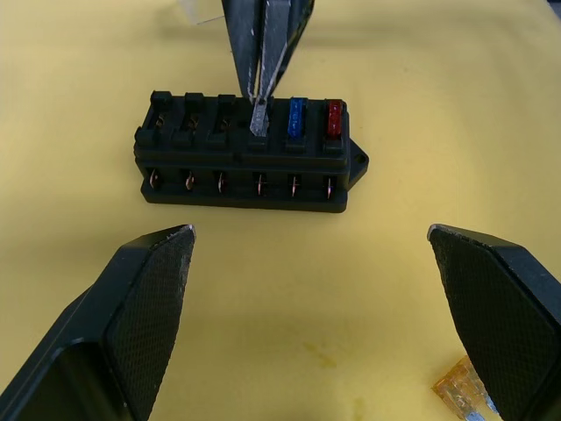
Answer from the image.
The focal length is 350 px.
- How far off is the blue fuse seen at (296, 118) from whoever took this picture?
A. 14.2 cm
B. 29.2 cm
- A.
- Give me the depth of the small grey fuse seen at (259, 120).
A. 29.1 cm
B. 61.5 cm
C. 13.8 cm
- C.
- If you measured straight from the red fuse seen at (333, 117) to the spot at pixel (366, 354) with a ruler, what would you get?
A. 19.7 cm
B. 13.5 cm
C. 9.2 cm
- C.
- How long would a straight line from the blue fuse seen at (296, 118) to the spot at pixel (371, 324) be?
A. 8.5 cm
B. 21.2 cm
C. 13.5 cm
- A.
